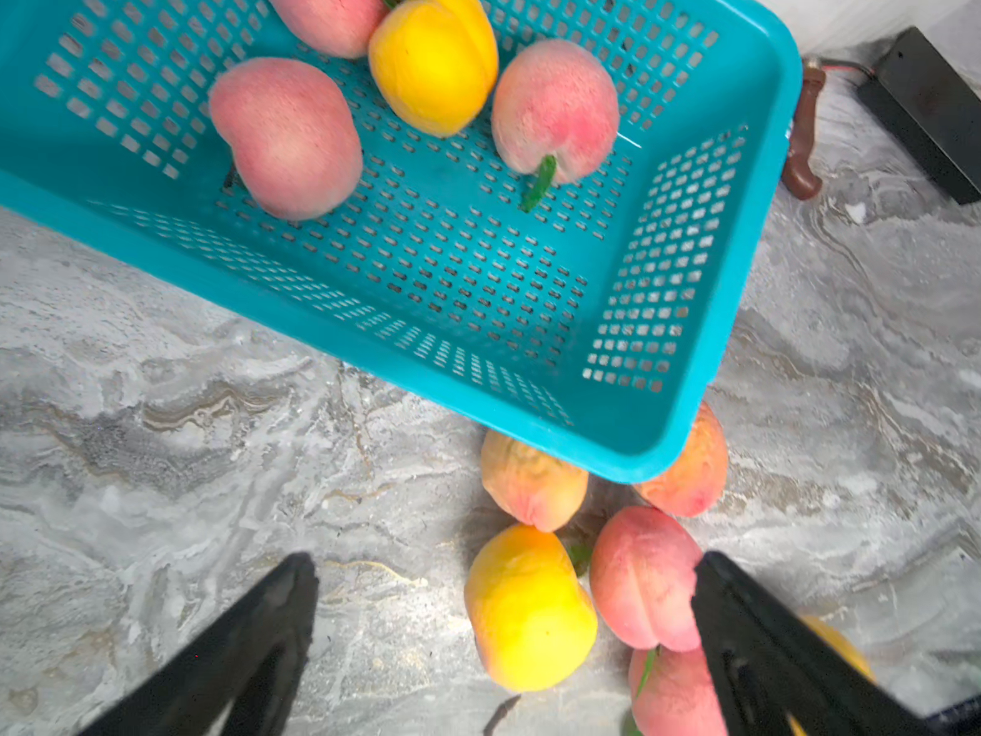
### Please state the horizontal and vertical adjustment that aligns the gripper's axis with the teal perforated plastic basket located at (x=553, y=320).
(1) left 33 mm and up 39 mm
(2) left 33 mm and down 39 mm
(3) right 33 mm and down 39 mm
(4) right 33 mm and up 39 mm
(3)

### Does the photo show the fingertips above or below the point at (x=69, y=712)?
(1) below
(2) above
(2)

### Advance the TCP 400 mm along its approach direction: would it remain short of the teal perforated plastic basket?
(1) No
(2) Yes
(1)

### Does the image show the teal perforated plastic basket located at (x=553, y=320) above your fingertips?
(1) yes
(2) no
(1)

